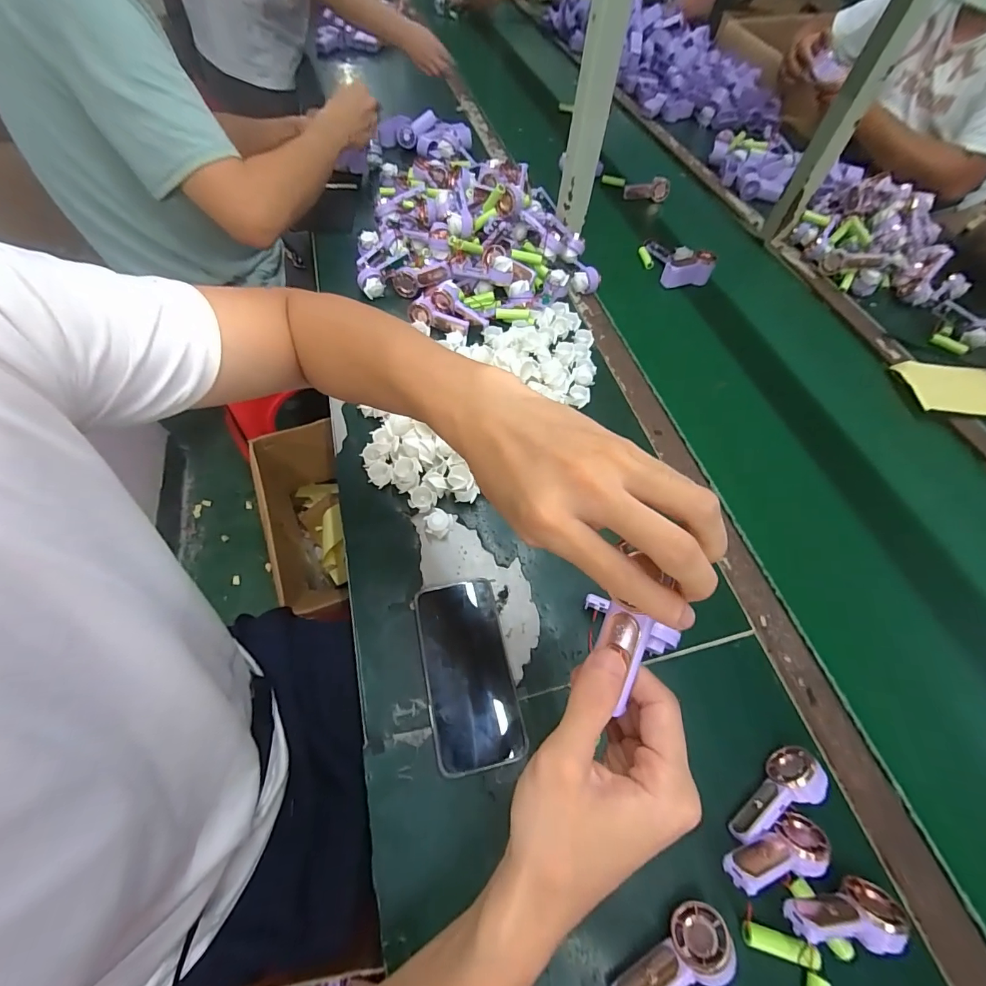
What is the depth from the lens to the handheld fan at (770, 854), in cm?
33.1
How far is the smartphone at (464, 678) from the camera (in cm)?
41.6
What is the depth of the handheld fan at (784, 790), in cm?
35.7
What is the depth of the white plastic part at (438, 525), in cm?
49.6
